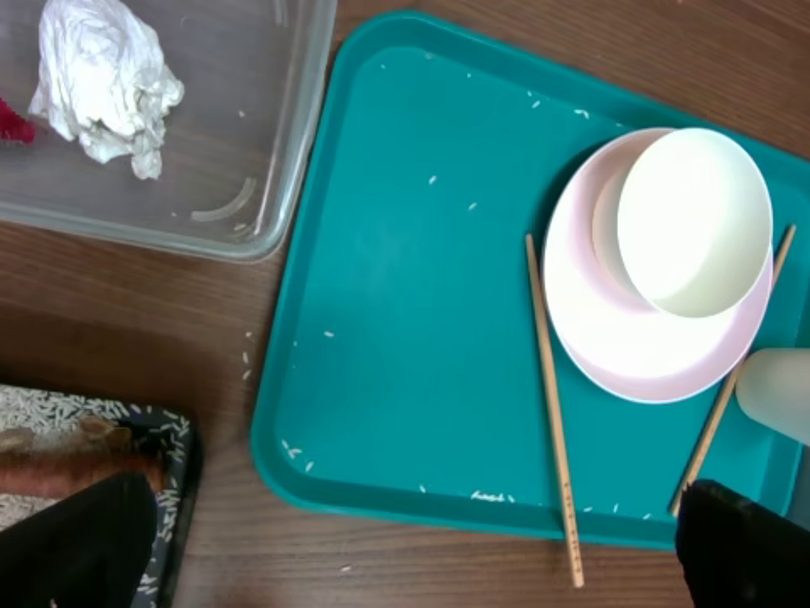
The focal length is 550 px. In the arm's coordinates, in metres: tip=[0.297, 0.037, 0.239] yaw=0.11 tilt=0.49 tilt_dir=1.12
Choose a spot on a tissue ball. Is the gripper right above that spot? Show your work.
Tissue ball: pixel (103, 76)
Where the gripper would land: (304, 341)
Gap right in the picture: about -0.096 m
Gap up in the picture: about 0.130 m
Picture right, in the arm's axes = (cos(yaw), sin(yaw)) = (cos(0.11), sin(0.11)) = (0.994, 0.110)
Picture up, in the arm's axes = (-sin(yaw), cos(yaw)) = (-0.110, 0.994)
Move = gap right * picture right + gap up * picture up = -0.096 * (0.994, 0.110) + 0.130 * (-0.110, 0.994) = (-0.110, 0.119) m
New position = tip + move = (0.297, 0.037) + (-0.110, 0.119) = (0.187, 0.156) m
Distance to move = sqrt((-0.110)^2 + 0.119^2) = 0.162 m
Lined up (within 0.02 m)? 0.162 >= 0.02, so no
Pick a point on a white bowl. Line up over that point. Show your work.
White bowl: pixel (694, 222)
Where the gripper would land: (304, 341)
Gap right in the picture: about 0.268 m
Gap up in the picture: about 0.080 m
Picture right, in the arm's axes = (cos(yaw), sin(yaw)) = (cos(0.11), sin(0.11)) = (0.994, 0.110)
Picture up, in the arm's axes = (-sin(yaw), cos(yaw)) = (-0.110, 0.994)
Move = gap right * picture right + gap up * picture up = 0.268 * (0.994, 0.110) + 0.080 * (-0.110, 0.994) = (0.258, 0.109) m
New position = tip + move = (0.297, 0.037) + (0.258, 0.109) = (0.555, 0.146) m
Distance to move = sqrt(0.258^2 + 0.109^2) = 0.280 m
Already lined up (within 0.02 m)? 0.280 >= 0.02, so no
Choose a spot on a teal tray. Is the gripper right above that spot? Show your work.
Teal tray: pixel (417, 254)
Where the gripper would land: (304, 341)
Gap right in the picture: about 0.069 m
Gap up in the picture: about 0.054 m
Picture right, in the arm's axes = (cos(yaw), sin(yaw)) = (cos(0.11), sin(0.11)) = (0.994, 0.110)
Picture up, in the arm's axes = (-sin(yaw), cos(yaw)) = (-0.110, 0.994)
Move = gap right * picture right + gap up * picture up = 0.069 * (0.994, 0.110) + 0.054 * (-0.110, 0.994) = (0.063, 0.061) m
New position = tip + move = (0.297, 0.037) + (0.063, 0.061) = (0.360, 0.098) m
Distance to move = sqrt(0.063^2 + 0.061^2) = 0.088 m
Lined up (within 0.02 m)? 0.088 >= 0.02, so no
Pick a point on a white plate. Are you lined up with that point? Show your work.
White plate: pixel (618, 338)
Where the gripper would land: (304, 341)
Gap right in the picture: about 0.215 m
Gap up in the picture: about -0.002 m
Picture right, in the arm's axes = (cos(yaw), sin(yaw)) = (cos(0.11), sin(0.11)) = (0.994, 0.110)
Picture up, in the arm's axes = (-sin(yaw), cos(yaw)) = (-0.110, 0.994)
Move = gap right * picture right + gap up * picture up = 0.215 * (0.994, 0.110) + (-0.002) * (-0.110, 0.994) = (0.214, 0.022) m
New position = tip + move = (0.297, 0.037) + (0.214, 0.022) = (0.511, 0.059) m
Distance to move = sqrt(0.214^2 + 0.022^2) = 0.215 m
Lined up (within 0.02 m)? 0.215 >= 0.02, so no
